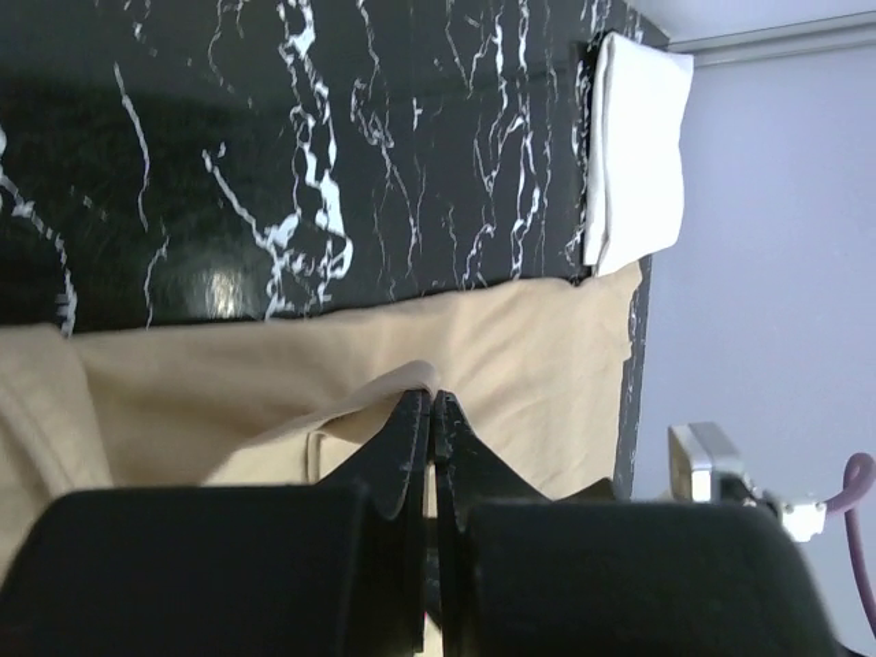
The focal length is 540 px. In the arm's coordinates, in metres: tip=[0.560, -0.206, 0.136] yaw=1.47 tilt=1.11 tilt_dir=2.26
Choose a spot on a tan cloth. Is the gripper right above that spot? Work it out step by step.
Tan cloth: at (233, 403)
Where the gripper would land: (201, 349)
Gap right in the image: about 0.014 m
Gap up in the image: about -0.027 m
Image right, in the arm's axes = (cos(yaw), sin(yaw)) = (cos(1.47), sin(1.47)) = (0.101, 0.995)
Image up, in the arm's axes = (-sin(yaw), cos(yaw)) = (-0.995, 0.101)
Move = gap right * image right + gap up * image up = 0.014 * (0.101, 0.995) + (-0.027) * (-0.995, 0.101) = (0.028, 0.011) m
Target = tip + move = (0.560, -0.206) + (0.028, 0.011) = (0.588, -0.195) m
Length of the move = sqrt(0.028^2 + 0.011^2) = 0.030 m
Lined up (within 0.02 m)? 0.030 >= 0.02, so no
